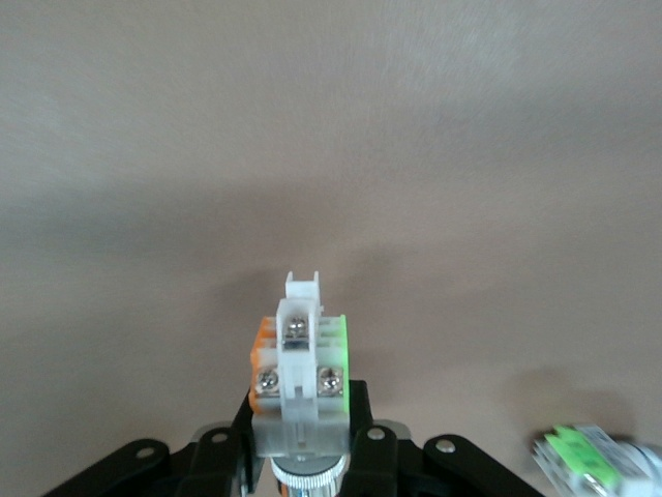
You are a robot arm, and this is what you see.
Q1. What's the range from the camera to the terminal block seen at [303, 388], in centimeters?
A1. 11.6 cm

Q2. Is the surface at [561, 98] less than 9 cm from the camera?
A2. no

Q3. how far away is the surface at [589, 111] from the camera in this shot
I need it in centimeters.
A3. 16.8 cm

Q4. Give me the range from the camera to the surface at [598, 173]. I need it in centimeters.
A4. 17.6 cm

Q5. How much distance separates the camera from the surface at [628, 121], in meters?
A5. 0.170 m

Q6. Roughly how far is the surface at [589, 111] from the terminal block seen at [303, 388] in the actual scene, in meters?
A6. 0.162 m

